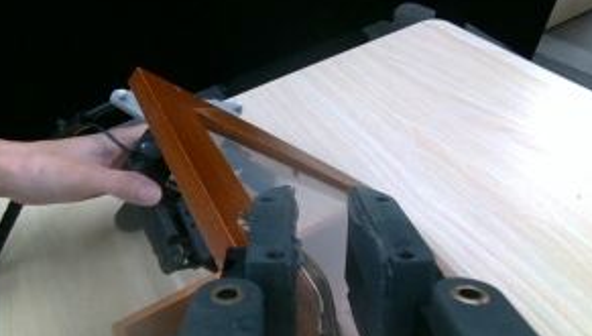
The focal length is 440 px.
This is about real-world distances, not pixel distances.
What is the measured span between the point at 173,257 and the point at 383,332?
24.7cm

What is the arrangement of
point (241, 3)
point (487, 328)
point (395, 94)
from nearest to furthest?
point (487, 328) < point (395, 94) < point (241, 3)

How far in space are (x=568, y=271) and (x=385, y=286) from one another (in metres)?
0.311

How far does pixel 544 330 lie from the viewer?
11.54 inches

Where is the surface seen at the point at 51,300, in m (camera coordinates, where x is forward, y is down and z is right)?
(0.359, 0.111, -0.206)

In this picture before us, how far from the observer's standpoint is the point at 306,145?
46.5 cm

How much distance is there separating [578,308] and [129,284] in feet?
1.116

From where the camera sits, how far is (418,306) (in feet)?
0.254

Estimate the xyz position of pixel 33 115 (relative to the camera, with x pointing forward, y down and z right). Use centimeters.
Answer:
(98.7, -12.0, -59.4)

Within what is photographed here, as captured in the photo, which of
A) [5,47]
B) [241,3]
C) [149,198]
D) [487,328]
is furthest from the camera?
[241,3]

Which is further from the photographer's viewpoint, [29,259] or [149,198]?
[29,259]

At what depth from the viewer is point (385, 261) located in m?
0.079

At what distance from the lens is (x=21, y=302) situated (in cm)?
36.1

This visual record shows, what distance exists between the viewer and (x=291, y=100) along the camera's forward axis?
0.529 meters

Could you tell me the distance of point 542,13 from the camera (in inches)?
50.01

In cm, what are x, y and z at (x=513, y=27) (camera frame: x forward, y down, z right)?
(132.5, -40.5, 63.0)

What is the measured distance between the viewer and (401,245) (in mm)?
81

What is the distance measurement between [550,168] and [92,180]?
1.245 feet

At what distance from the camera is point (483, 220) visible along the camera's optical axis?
36.7cm

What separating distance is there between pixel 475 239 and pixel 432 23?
1.203 feet

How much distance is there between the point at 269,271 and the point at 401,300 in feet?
0.079

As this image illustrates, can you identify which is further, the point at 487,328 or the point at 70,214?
the point at 70,214

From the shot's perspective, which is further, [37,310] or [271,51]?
[271,51]
